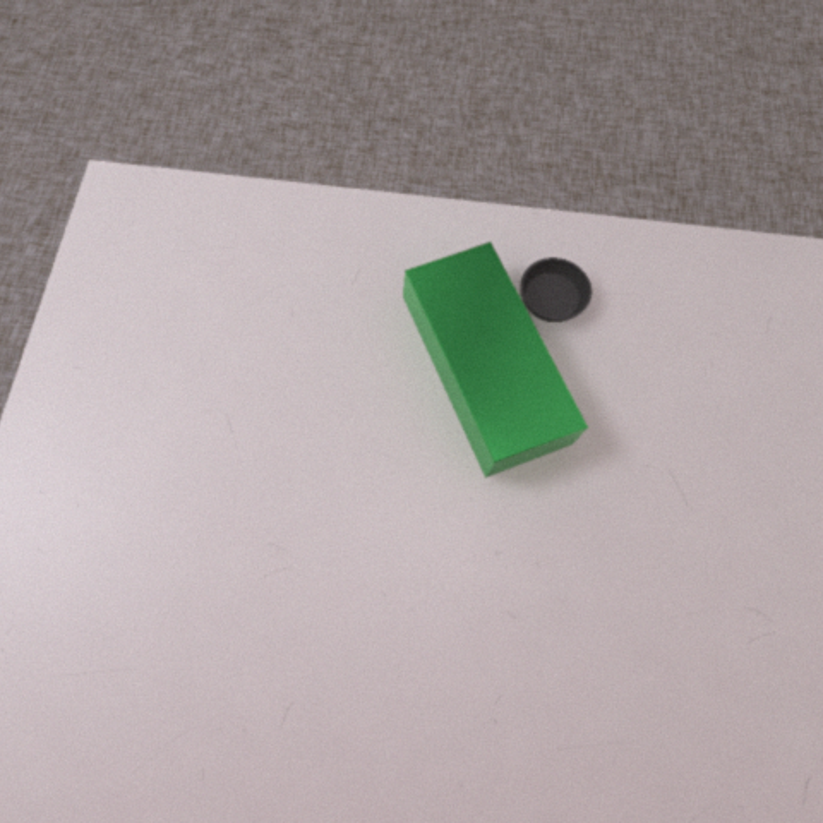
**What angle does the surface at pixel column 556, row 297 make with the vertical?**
90°

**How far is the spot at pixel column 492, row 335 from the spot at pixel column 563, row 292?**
10.6 cm

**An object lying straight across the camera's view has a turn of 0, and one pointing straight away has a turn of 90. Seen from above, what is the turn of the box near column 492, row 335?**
68°

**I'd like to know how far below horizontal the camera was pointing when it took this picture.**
69°

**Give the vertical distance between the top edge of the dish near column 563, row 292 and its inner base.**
1.4 cm

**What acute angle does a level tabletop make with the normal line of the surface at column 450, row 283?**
90°

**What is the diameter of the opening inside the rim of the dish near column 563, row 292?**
5.6 cm

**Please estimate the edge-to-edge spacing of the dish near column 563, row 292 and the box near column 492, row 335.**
1.4 cm

